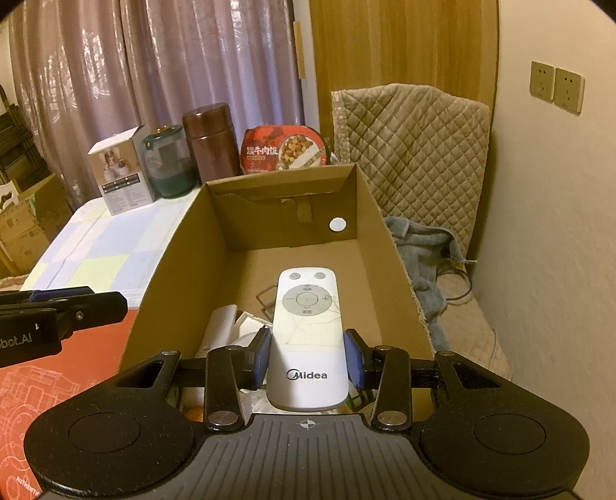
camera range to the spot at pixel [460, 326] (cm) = 67.0
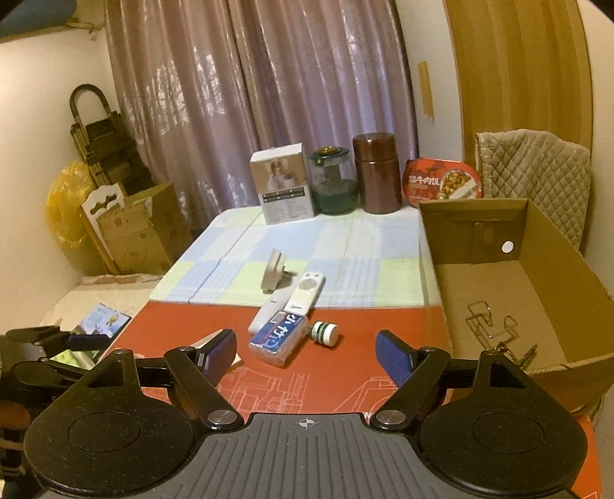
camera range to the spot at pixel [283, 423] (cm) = 5.6
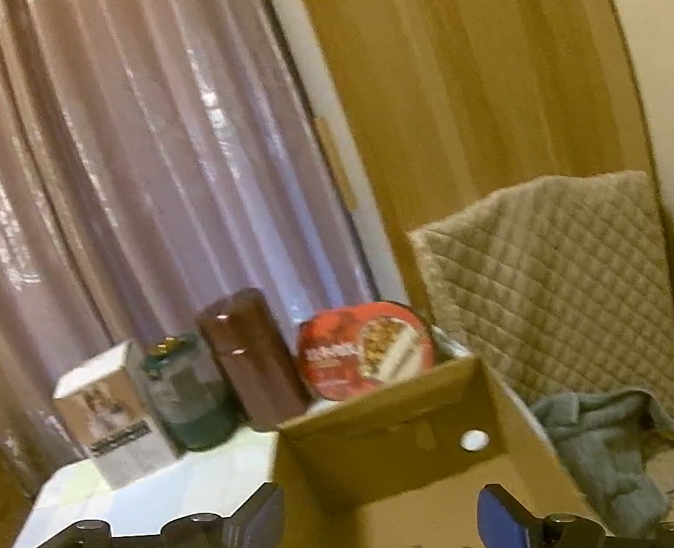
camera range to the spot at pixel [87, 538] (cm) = 7.6
